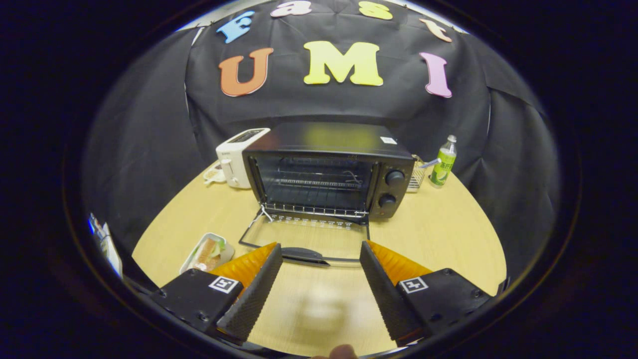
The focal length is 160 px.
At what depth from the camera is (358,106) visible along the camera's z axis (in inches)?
23.81

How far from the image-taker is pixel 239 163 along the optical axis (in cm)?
41.1

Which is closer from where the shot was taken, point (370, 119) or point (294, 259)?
point (294, 259)

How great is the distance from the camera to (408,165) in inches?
10.34

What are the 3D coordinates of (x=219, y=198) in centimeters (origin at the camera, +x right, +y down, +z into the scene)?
(-32.4, 4.5, 43.7)

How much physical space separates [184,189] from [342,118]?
731 millimetres

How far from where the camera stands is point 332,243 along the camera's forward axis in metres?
0.328

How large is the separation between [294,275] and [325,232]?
13.2 centimetres

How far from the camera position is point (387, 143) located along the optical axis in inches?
12.01

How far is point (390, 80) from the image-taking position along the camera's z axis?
522 mm

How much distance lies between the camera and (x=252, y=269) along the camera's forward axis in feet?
0.300

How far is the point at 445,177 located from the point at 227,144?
2.303 ft

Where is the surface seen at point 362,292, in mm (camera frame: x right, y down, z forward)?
(70, 218, 226)

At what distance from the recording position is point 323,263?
27.6 centimetres

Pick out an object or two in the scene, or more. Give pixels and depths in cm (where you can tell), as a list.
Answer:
- white pop-up toaster [239, 157]
- wooden table [438, 234]: 31.3 cm
- wire basket [417, 177]
- green drink bottle [443, 162]: 40.0 cm
- wire rack [314, 209]
- shallow white dish [227, 253]: 25.7 cm

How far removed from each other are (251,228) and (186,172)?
0.768 m

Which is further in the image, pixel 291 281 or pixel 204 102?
pixel 204 102
